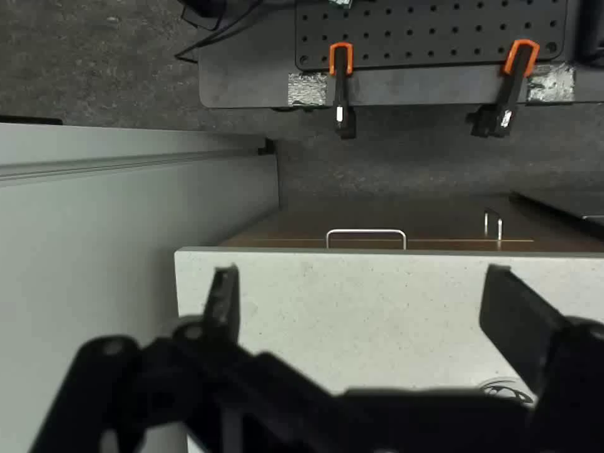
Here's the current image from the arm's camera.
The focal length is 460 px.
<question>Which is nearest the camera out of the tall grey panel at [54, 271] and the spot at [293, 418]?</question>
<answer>The spot at [293, 418]</answer>
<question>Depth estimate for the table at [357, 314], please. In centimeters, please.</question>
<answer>Approximately 53.3 centimeters</answer>
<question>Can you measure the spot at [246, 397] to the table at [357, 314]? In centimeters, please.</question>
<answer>Approximately 45.6 centimeters</answer>
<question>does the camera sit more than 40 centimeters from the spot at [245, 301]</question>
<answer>Yes</answer>
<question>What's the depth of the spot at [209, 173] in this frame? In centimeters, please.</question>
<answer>Approximately 84.6 centimeters</answer>
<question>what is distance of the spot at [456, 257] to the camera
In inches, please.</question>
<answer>Approximately 19.8 inches</answer>
